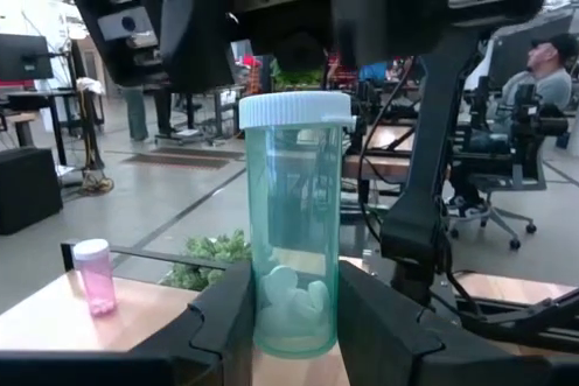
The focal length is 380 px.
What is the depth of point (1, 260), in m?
2.474
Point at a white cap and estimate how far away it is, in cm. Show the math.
Location: (284, 109)
Opposite edges: (239, 110), (350, 108)
Size in the image = sqrt((350 - 239)^2 + (110 - 108)^2) = 111 px
True size ≈ 2.6 cm
Depth = focal length * true size / size in the image = 380 * 2.6 / 111 = 8.9 cm
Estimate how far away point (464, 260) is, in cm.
240.7
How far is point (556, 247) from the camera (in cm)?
253.8
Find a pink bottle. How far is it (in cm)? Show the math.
Location: (90, 250)
Opposite edges: (82, 280), (111, 274)
Size in the image = sqrt((111 - 82)^2 + (280 - 274)^2) = 30 px
True size ≈ 2.3 cm
Depth = focal length * true size / size in the image = 380 * 2.3 / 30 = 29.1 cm
